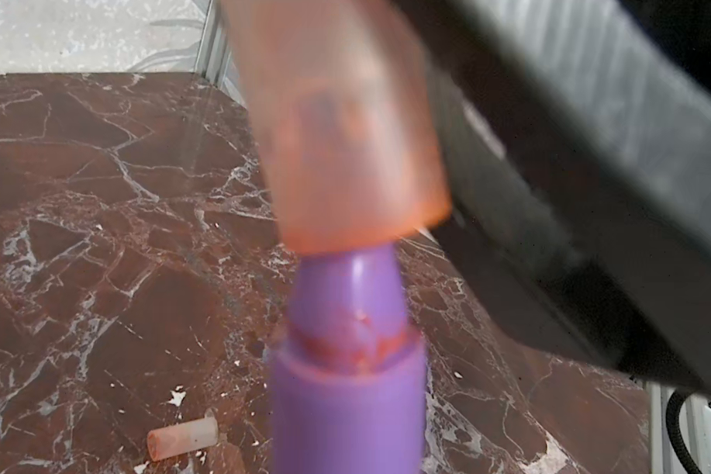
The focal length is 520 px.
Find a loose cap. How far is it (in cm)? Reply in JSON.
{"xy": [183, 436], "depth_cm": 28.9}
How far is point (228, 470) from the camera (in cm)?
29.7
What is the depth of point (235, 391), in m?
0.344
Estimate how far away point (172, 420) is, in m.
0.307
